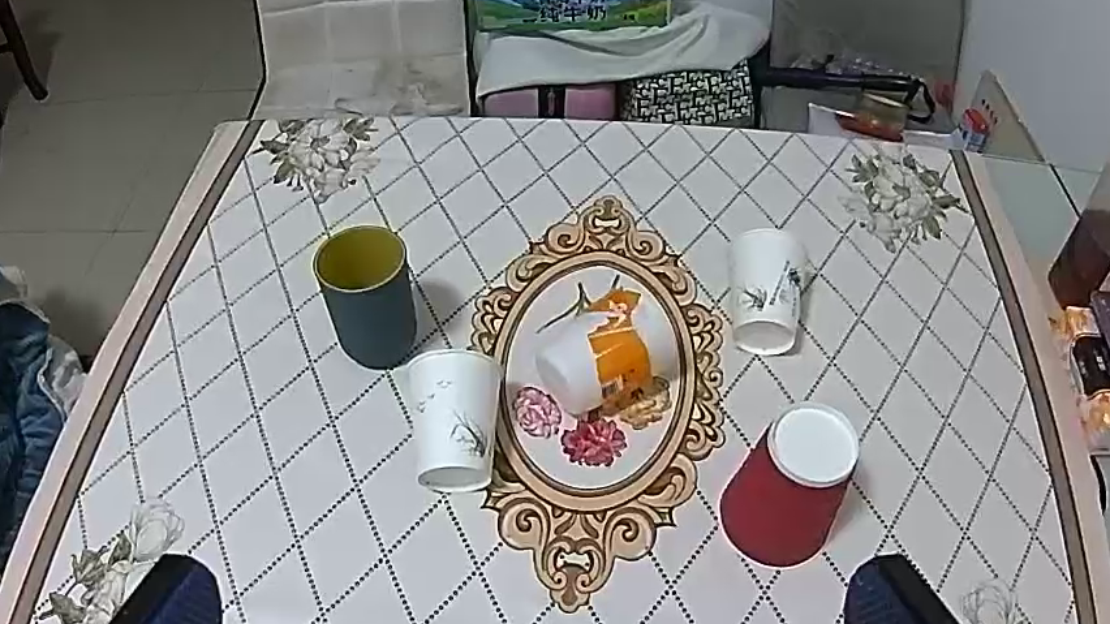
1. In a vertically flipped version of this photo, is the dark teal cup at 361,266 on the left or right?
left
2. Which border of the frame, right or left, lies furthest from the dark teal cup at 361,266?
right
